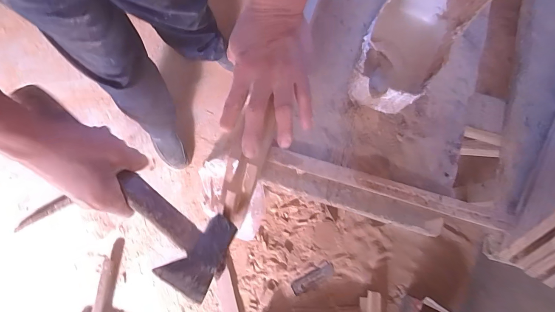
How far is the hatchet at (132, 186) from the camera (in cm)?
34.8
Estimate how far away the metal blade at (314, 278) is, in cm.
105.8
